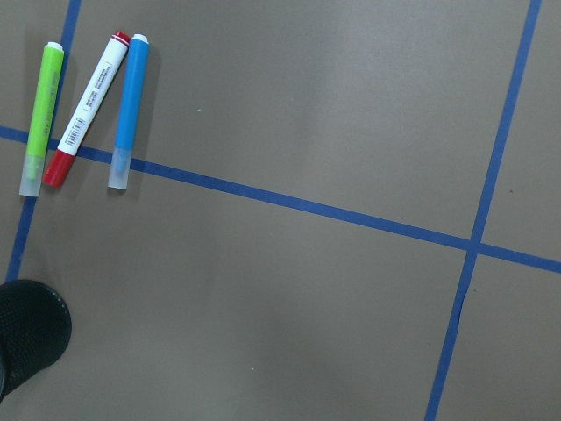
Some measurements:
In this image, the depth of point (550,346) is roughly 37 cm.
In this image, the depth of point (254,326) is roughly 36 cm.
In this image, the depth of point (422,181) is roughly 36 cm.
In this image, the depth of point (507,53) is roughly 36 cm.
In this image, the depth of point (419,382) is roughly 37 cm.
